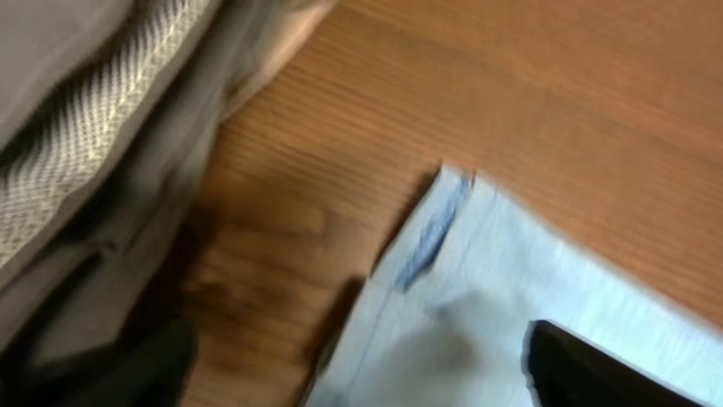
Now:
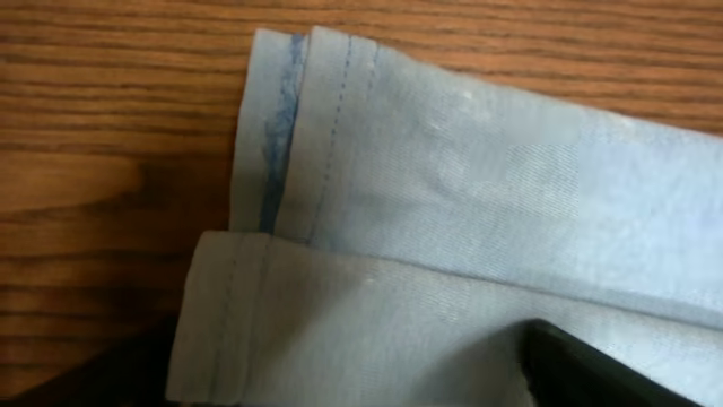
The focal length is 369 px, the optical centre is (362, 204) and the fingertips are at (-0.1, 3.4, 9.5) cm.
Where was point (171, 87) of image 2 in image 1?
[364, 176]
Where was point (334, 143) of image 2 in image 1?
[468, 251]
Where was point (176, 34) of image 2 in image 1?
[379, 147]
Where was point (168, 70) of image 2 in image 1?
[366, 166]
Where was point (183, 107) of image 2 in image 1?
[367, 192]
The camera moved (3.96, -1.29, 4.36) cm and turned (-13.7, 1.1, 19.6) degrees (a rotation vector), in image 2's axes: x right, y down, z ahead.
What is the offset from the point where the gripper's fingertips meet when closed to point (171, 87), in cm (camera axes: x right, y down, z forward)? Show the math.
Match in image 1: (364, 176)
Lens distortion: small
Without the rotation = (364, 176) rotated by (13.7, -1.1, -19.6) degrees = (331, 88)
Shift in x = 331 - 171 = 160 px
Pixels from centre = 331 - 362 = -31 px
Depth = (focal length · move right - pixels from centre · move ahead) / shift = (369 · 3.96 - (-31) · 4.36) / 160 = (1461.24 - (-135.16)) / 160 = 1596.4 / 160 = 10.0 cm
Right of the camera = (x - centre x) · depth / focal length = (171 - 362) · 10.0 / 369 = -5.2 cm
Down from the camera = (y - centre y) · depth / focal length = (87 - 204) · 10.0 / 369 = -3.2 cm
Offset = (right, down, depth) - fingertips = (-5.2, -3.2, 10.0) - (-0.1, 3.4, 9.5) = (-5.1, -6.6, 0.5) cm
Would closing now pinch that exact spot? no
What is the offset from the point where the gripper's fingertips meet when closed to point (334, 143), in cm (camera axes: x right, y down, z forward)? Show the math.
Match in image 1: (468, 251)
Lens distortion: small
Without the rotation = (468, 251) rotated by (13.7, -1.1, -19.6) degrees = (456, 127)
Shift in x = 456 - 334 = 122 px
Pixels from centre = 456 - 362 = 94 px
Depth = (focal length · move right - pixels from centre · move ahead) / shift = (369 · 3.96 - 94 · 4.36) / 122 = (1461.24 - 409.84) / 122 = 1051.4 / 122 = 8.6 cm
Right of the camera = (x - centre x) · depth / focal length = (334 - 362) · 8.6 / 369 = -0.7 cm
Down from the camera = (y - centre y) · depth / focal length = (143 - 204) · 8.6 / 369 = -1.4 cm
Offset = (right, down, depth) - fingertips = (-0.7, -1.4, 8.6) - (-0.1, 3.4, 9.5) = (-0.6, -4.8, -0.9) cm
Would closing now pinch that exact spot? no
